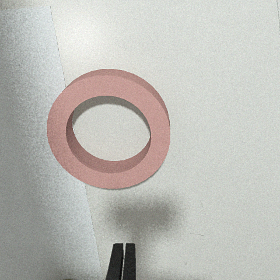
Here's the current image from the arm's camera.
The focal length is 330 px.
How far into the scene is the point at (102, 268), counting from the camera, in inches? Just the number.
15.6

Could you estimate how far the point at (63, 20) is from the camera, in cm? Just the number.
27.7

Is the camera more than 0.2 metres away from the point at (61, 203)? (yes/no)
Yes

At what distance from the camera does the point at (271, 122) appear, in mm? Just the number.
306

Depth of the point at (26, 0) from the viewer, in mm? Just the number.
272

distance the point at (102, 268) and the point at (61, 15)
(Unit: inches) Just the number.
11.2

